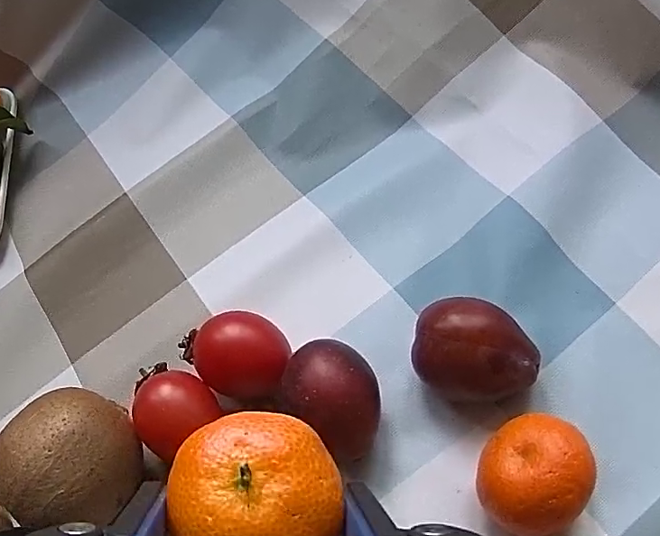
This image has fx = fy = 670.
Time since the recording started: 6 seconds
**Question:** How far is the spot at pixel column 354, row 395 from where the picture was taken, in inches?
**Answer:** 8.5

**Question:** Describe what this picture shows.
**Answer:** A gripper at the bottom edge is at an orange citrus fruit, with other red, brown and orange fruits nearby on a blue, white and taupe checkered cloth.

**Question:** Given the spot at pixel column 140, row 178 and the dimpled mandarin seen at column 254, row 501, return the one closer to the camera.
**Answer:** dimpled mandarin seen at column 254, row 501

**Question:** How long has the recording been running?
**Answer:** The recording has been running for 6 seconds.

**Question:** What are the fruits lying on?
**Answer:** a checkered tablecloth

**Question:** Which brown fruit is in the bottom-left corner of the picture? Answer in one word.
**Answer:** kiwi

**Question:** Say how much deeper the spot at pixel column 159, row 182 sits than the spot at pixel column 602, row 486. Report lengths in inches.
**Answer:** 4.2

